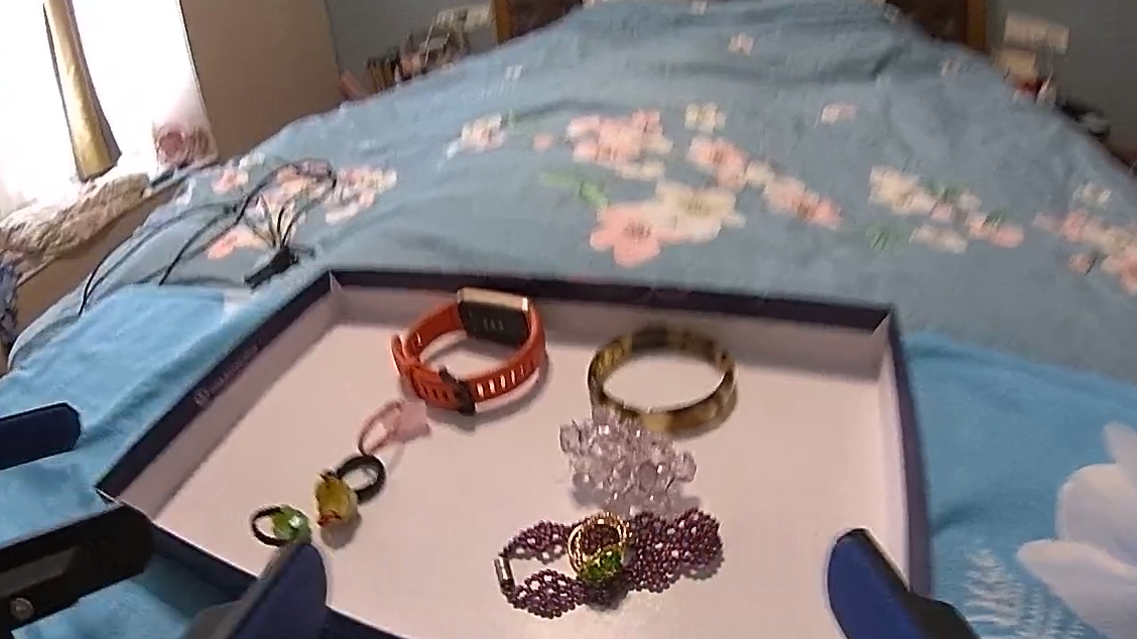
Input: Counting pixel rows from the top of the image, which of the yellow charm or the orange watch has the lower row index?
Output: the orange watch
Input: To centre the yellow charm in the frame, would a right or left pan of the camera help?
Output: left
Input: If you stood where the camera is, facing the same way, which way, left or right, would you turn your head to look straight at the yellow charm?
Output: left
